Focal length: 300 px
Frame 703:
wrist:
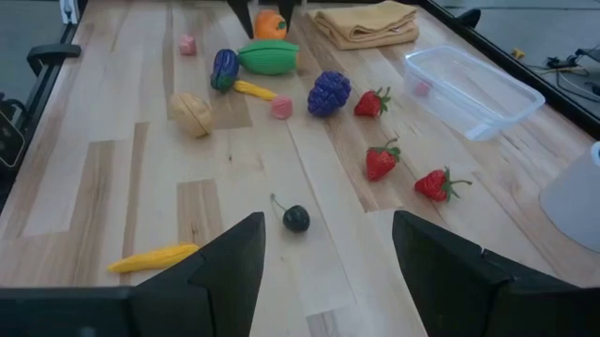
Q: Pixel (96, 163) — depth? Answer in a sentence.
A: Pixel (96, 163) sits 12.1 in from the camera.
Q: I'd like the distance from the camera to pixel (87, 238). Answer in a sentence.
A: In camera coordinates, pixel (87, 238) has a depth of 10.0 in.
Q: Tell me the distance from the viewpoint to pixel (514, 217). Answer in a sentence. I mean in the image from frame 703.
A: The camera is separated from pixel (514, 217) by 12.9 in.
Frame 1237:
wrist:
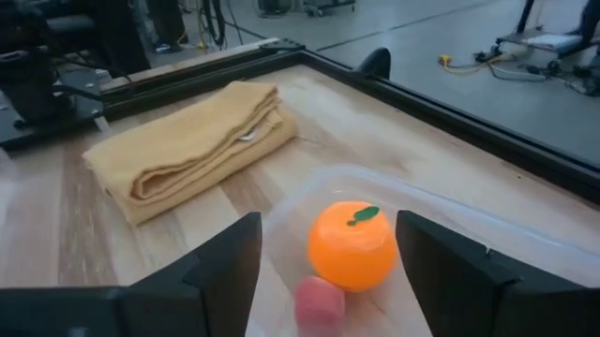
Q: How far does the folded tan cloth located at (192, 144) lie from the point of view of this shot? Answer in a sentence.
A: Seen from the camera, the folded tan cloth located at (192, 144) lies at a depth of 11.1 in.
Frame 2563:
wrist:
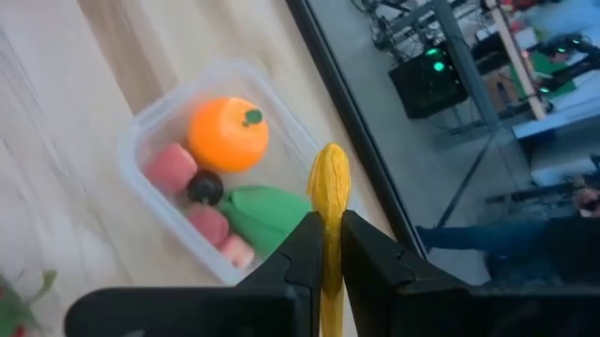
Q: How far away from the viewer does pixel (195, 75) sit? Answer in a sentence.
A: In this image, the depth of pixel (195, 75) is roughly 9.6 in.
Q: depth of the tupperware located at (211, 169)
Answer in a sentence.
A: The tupperware located at (211, 169) is at a depth of 8.0 in.
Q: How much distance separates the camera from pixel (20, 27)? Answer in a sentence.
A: Pixel (20, 27) has a depth from the camera of 6.8 in.
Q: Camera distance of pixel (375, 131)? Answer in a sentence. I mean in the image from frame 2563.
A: The camera sees pixel (375, 131) at a depth of 83.5 in.
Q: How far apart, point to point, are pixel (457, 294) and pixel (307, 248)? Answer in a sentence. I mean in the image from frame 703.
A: The estimated distance from pixel (307, 248) to pixel (457, 294) is 8.3 in.
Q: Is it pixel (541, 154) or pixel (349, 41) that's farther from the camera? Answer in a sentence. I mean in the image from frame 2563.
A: As for pixel (541, 154) and pixel (349, 41), the farther away is pixel (541, 154).
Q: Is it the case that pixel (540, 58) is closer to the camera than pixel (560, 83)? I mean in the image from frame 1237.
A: no
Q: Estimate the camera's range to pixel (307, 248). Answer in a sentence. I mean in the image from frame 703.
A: Looking through the camera, pixel (307, 248) is about 10.8 in away.
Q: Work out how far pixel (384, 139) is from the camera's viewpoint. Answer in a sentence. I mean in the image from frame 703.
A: From the lens, pixel (384, 139) is about 15.4 in away.
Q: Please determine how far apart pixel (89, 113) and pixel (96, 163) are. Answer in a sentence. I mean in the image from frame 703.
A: Taking depth into account, pixel (89, 113) and pixel (96, 163) are 3.4 in apart.
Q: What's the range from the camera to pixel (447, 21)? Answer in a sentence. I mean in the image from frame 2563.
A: The distance between the camera and pixel (447, 21) comes out to 94.7 in.
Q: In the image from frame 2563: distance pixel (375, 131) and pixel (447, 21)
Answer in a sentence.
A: The segment joining pixel (375, 131) and pixel (447, 21) has a length of 45.4 in.
